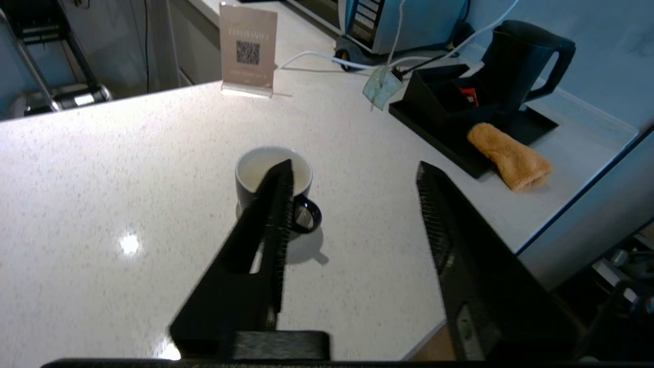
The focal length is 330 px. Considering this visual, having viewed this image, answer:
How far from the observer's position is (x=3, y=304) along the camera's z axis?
33.0cm

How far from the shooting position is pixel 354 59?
816 millimetres

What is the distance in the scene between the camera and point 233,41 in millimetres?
620

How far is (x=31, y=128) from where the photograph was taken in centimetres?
49.7

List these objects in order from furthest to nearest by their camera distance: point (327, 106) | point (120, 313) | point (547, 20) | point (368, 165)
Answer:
point (547, 20) → point (327, 106) → point (368, 165) → point (120, 313)

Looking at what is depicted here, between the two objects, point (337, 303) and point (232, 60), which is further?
point (232, 60)

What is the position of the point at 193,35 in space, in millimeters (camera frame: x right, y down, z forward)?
(-483, -552, 1186)

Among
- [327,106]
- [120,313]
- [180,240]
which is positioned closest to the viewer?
[120,313]

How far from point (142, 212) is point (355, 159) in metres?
0.349

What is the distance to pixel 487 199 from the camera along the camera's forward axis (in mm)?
555

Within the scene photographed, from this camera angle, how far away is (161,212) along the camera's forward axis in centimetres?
44.1

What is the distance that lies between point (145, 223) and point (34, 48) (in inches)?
48.98

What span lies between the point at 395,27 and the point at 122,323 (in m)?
0.798

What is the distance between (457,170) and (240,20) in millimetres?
478

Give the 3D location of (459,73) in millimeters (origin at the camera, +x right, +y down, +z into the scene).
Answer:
(302, -261, 751)

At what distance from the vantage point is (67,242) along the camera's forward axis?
0.387m

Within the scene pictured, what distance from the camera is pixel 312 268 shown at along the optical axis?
1.401ft

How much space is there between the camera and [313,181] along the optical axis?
1.764ft

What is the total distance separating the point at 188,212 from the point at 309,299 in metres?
0.204

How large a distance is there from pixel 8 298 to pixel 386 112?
0.655 metres

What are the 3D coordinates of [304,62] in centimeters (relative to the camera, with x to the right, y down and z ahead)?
(-5.6, -30.8, 81.2)

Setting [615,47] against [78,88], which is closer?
[615,47]

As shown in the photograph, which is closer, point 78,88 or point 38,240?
point 38,240
